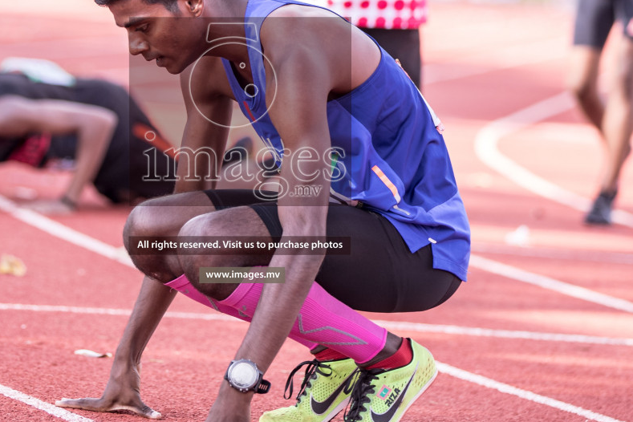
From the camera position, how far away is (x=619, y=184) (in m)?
17.9

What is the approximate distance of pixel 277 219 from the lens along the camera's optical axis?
21.7 ft

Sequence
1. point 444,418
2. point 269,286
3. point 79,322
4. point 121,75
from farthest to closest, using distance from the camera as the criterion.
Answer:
1. point 121,75
2. point 79,322
3. point 444,418
4. point 269,286

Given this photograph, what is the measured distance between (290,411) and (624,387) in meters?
1.80

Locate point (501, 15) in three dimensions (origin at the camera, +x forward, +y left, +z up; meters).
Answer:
(77.57, -5.11, 5.39)

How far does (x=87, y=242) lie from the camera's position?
40.7 ft

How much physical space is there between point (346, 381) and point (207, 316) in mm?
2755

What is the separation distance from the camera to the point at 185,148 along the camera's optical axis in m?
7.18

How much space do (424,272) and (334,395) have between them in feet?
1.99

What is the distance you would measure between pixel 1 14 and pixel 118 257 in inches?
1311

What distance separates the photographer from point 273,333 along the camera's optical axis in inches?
244

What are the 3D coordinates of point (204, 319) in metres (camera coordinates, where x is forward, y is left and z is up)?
(9.93, 0.40, -0.38)

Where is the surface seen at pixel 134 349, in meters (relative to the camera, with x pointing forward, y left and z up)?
(7.14, 0.46, -0.35)

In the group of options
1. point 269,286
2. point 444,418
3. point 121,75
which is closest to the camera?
point 269,286

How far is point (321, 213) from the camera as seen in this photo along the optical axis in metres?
6.22

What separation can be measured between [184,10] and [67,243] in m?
6.12

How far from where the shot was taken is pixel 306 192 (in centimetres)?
619

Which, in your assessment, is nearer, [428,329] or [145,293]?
[145,293]

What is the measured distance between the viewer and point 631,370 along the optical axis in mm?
9233

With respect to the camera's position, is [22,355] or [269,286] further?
[22,355]

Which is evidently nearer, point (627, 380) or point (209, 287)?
point (209, 287)

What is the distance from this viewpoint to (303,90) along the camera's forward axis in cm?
613

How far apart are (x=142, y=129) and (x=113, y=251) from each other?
2095 millimetres
